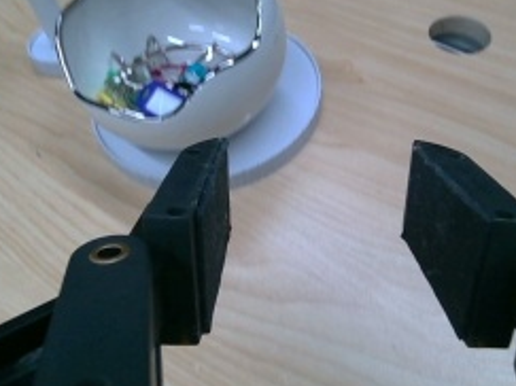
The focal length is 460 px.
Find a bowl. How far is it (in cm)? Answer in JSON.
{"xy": [170, 28], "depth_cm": 33.3}
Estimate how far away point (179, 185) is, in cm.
8.5
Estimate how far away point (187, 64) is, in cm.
31.1
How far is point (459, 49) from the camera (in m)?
0.389
